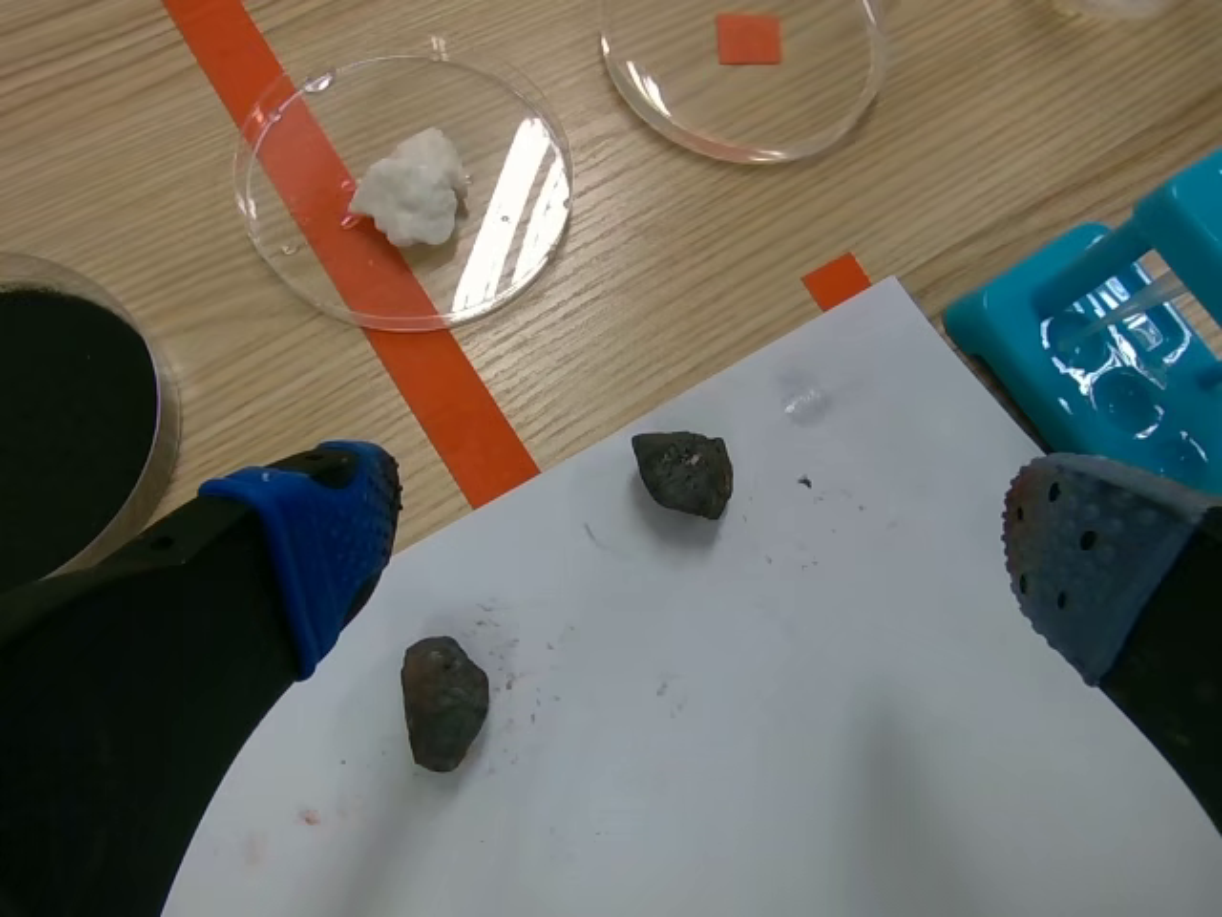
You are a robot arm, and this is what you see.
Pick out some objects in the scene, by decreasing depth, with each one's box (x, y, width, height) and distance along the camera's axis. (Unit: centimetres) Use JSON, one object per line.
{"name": "clear petri dish", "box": [601, 0, 285, 164], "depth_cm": 23.5}
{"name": "orange tape", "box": [802, 252, 69, 59], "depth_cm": 22.4}
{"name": "clear petri dish", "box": [235, 38, 338, 294], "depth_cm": 21.3}
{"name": "blue plastic holder", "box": [945, 151, 277, 342], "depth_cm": 21.0}
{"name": "orange tape", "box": [162, 0, 376, 506], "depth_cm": 20.1}
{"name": "white crumpled lump", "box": [349, 128, 119, 118], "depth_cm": 19.8}
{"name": "white paper sheet", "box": [166, 281, 1056, 636], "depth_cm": 19.1}
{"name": "dark rock", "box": [632, 432, 101, 88], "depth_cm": 18.5}
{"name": "clear petri dish", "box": [0, 254, 179, 338], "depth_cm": 18.4}
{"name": "dark rock", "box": [401, 636, 88, 136], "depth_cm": 15.8}

